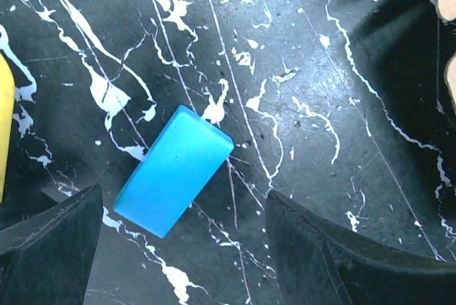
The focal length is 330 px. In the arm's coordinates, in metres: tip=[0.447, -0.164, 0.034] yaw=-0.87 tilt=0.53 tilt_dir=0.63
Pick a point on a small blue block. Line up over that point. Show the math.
Small blue block: pixel (190, 149)
Spot straight below the gripper: (182, 196)
Error right in the picture ≈ 0.004 m
Error up in the picture ≈ 0.022 m
Picture right, in the arm's axes = (cos(yaw), sin(yaw)) = (cos(-0.87), sin(-0.87)) = (0.645, -0.764)
Picture up, in the arm's axes = (-sin(yaw), cos(yaw)) = (0.764, 0.645)
Move = error right × picture right + error up × picture up = 0.004 × (0.645, -0.764) + 0.022 × (0.764, 0.645) = (0.019, 0.011) m
New position = tip + move = (0.447, -0.164) + (0.019, 0.011) = (0.466, -0.153) m
Distance to move = √(0.019² + 0.011²) = 0.022 m
Lined up before moving (within 0.02 m)? 0.022 ≥ 0.02, so no
